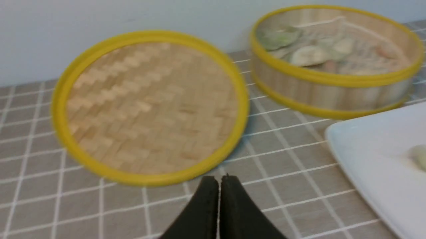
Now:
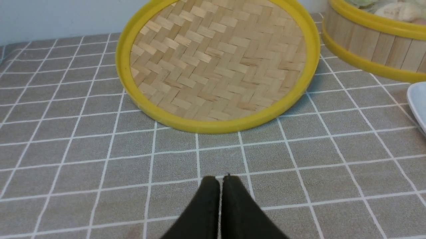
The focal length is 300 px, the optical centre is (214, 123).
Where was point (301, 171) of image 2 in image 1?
hidden
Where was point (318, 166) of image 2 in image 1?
hidden
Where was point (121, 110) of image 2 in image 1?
[64, 168]
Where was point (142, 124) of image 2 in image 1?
[87, 182]
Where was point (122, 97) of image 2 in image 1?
[63, 153]
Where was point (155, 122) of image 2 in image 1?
[101, 179]
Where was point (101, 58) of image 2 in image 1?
[35, 110]
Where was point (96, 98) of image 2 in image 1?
[35, 157]
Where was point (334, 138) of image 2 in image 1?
[271, 180]
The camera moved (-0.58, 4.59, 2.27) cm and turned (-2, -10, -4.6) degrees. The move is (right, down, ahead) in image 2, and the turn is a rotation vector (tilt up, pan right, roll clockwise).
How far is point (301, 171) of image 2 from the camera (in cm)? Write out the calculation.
In image 1: hidden, so can't triangulate
Depth by eye ≈ 28.6 cm
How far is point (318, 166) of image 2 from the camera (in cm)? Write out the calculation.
In image 1: hidden, so can't triangulate
Depth by eye ≈ 28.9 cm
